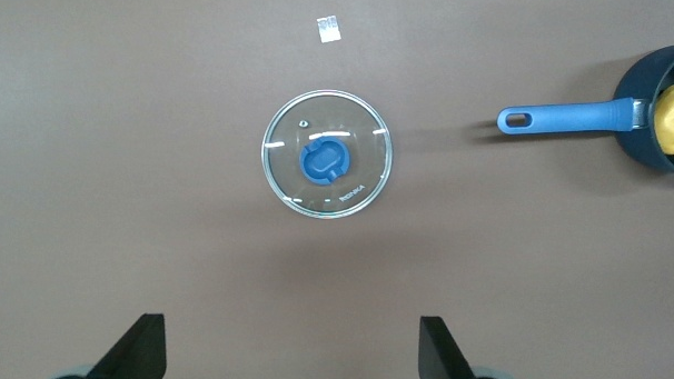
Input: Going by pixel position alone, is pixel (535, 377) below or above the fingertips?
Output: below
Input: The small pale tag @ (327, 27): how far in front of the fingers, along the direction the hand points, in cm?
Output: 40.3 centimeters
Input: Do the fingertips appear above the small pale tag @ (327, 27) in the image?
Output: no
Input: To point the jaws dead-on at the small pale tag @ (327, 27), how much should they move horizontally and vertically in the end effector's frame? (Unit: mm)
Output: 17 millimeters to the right; 199 millimeters up
